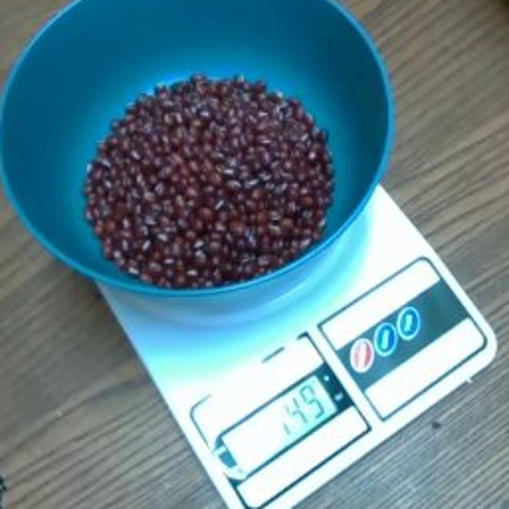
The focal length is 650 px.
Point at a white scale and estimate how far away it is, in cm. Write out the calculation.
Pixel: (294, 373)
Edge pixels: (172, 414), (432, 251)
Apparent span = √((432 - 172)² + (414 - 251)²) = 307 px
True span ≈ 15.2 cm
Distance from the camera = focal length · true span / apparent span = 650 · 15.2 / 307 = 32.2 cm
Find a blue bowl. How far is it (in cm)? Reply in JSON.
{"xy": [222, 18], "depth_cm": 32.6}
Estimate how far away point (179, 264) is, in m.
0.294
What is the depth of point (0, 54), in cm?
41.2
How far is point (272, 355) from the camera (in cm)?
31.1
